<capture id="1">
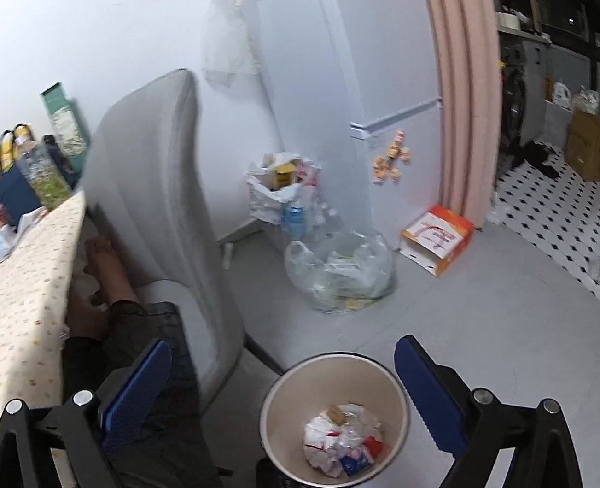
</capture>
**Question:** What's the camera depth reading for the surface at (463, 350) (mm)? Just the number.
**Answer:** 775

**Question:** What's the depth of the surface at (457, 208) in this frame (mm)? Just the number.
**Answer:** 1087

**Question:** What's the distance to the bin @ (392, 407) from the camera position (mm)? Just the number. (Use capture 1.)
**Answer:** 428

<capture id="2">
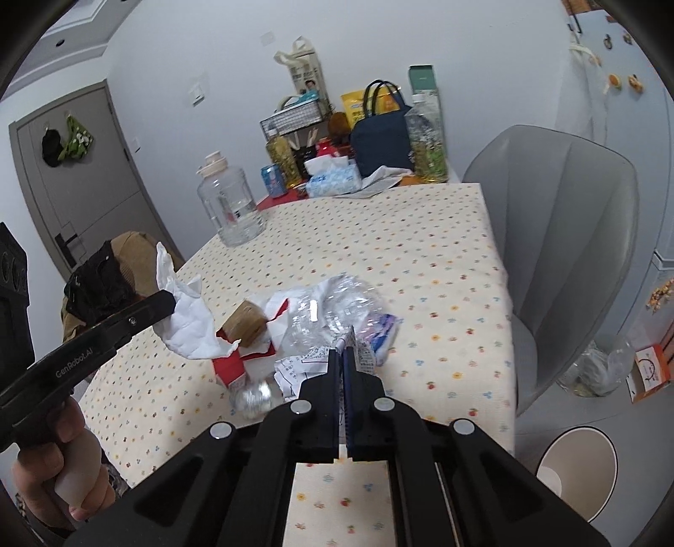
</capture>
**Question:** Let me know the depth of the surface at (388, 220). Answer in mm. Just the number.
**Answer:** 469

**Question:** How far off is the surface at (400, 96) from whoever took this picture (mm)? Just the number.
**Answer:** 609

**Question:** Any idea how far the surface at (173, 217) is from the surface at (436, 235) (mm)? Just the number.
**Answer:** 1809

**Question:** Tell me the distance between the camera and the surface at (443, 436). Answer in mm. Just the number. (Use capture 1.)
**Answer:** 64

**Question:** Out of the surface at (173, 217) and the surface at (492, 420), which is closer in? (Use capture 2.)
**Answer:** surface at (492, 420)

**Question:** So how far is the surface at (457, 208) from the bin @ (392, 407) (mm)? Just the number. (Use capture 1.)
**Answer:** 952

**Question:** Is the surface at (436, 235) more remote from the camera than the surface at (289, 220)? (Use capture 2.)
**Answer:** No

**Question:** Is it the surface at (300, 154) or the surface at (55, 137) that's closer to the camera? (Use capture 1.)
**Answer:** surface at (55, 137)

